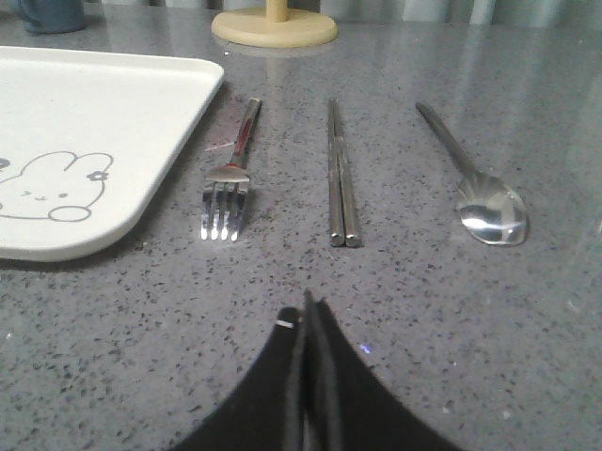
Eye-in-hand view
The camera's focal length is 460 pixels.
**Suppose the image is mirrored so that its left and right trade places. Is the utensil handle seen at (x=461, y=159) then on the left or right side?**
left

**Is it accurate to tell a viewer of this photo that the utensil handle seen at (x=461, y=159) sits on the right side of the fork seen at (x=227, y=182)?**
yes

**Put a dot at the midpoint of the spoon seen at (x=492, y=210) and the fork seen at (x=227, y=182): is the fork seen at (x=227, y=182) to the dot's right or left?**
left

